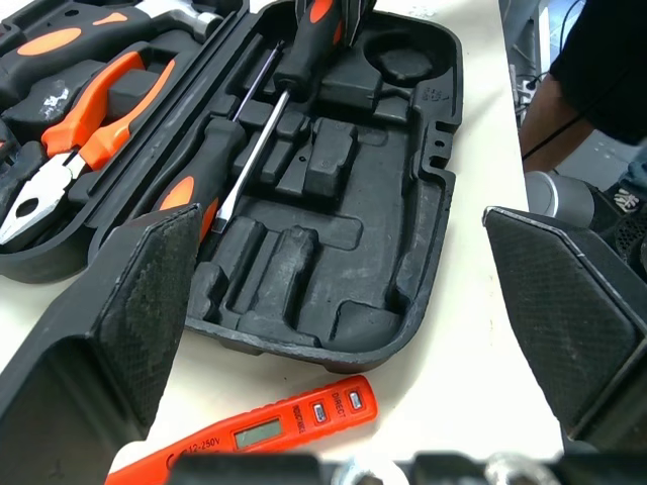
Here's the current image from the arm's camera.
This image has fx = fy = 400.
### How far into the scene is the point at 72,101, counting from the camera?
Approximately 22 centimetres.

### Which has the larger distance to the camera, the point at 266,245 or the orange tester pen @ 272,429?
The point at 266,245 is farther.

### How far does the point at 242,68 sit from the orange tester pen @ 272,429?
Looks like 20 centimetres.

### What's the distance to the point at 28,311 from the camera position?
The depth is 19 centimetres.

